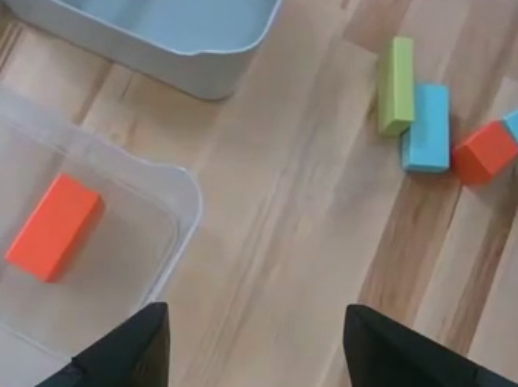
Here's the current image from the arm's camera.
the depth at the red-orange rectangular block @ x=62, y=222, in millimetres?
283 millimetres
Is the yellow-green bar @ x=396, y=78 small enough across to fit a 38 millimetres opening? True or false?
True
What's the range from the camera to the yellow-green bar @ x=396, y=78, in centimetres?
32 centimetres
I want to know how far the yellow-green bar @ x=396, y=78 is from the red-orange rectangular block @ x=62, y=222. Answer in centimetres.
24 centimetres
